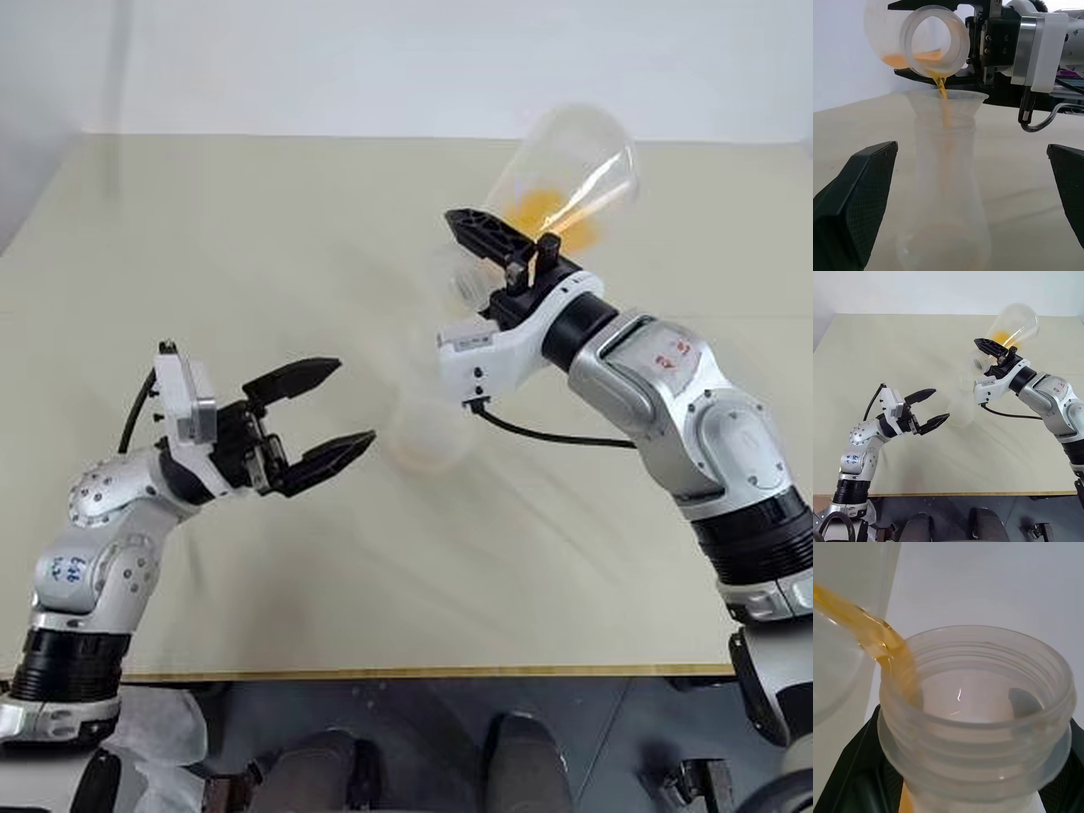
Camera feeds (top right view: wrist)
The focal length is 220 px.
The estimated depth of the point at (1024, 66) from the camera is 16.6 cm.
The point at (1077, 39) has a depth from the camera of 18.3 cm.
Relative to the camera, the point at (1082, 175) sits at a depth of 7.4 cm.
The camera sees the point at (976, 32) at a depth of 17.9 cm.
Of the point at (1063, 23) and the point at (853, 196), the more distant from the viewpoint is the point at (1063, 23).
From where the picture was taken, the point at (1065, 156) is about 8.7 cm away.
